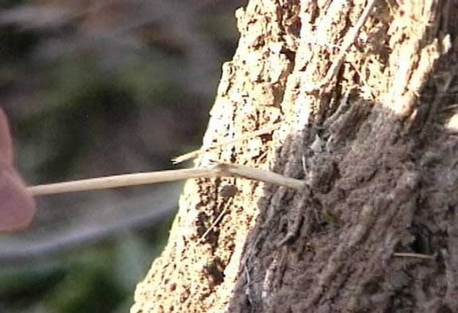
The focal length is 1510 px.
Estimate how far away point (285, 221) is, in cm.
42.7
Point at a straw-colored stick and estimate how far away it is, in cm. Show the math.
Location: (164, 178)
Endpoints: (29, 187), (300, 181)
Size in pixels = sqrt((300 - 29)^2 + (187 - 181)^2) = 271 px
Real size: about 7.5 cm
Distance from the camera = focal length * real size / size in pixels = 1510 * 7.5 / 271 = 41.8 cm
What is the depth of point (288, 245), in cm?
42.5
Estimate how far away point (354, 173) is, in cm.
41.1
